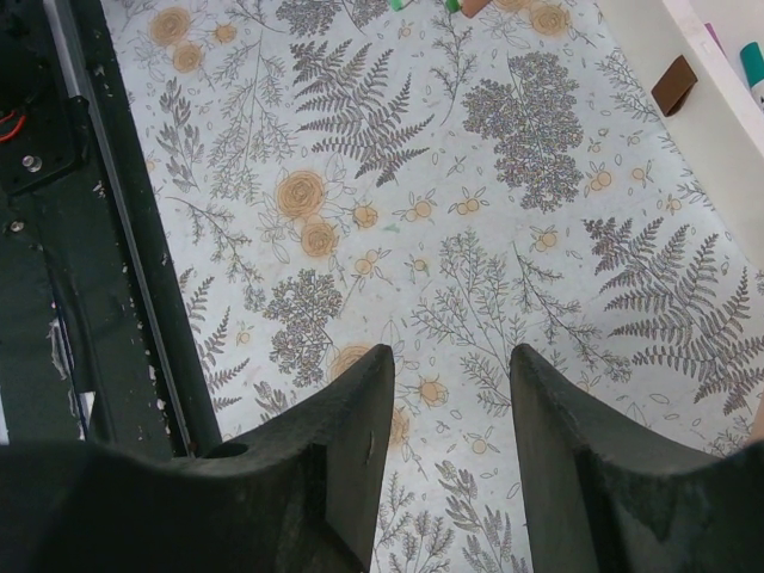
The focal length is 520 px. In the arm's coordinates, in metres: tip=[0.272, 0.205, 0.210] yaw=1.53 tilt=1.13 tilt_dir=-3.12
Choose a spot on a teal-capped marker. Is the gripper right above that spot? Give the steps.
Teal-capped marker: at (756, 71)
Going straight down, the gripper lands at: (495, 395)
Error right in the picture ≈ 0.186 m
Error up in the picture ≈ 0.214 m
Picture right, in the arm's axes = (cos(yaw), sin(yaw)) = (cos(1.53), sin(1.53)) = (0.041, 0.999)
Picture up, in the arm's axes = (-sin(yaw), cos(yaw)) = (-0.999, 0.041)
Move = error right × picture right + error up × picture up = 0.186 × (0.041, 0.999) + 0.214 × (-0.999, 0.041) = (-0.206, 0.195) m
Goal = tip + move = (0.272, 0.205) + (-0.206, 0.195) = (0.066, 0.400) m
Length of the move = √((-0.206)² + 0.195²) = 0.284 m
Lined up (within 0.02 m)? 0.284 ≥ 0.02, so no
